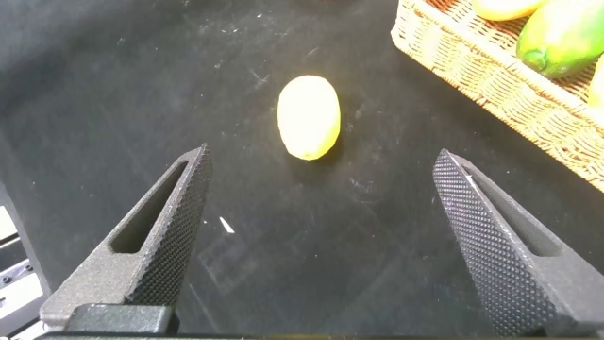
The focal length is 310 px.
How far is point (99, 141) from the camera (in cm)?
37.9
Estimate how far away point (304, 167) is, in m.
0.316
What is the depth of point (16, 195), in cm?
38.1
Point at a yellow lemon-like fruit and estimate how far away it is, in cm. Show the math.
Pixel: (309, 105)
Opposite edges: (309, 76), (309, 160)
Span in the image = 160 - 76 = 84 px
True span ≈ 8.3 cm
Distance from the camera = focal length · true span / span in the image = 310 · 8.3 / 84 = 30.6 cm
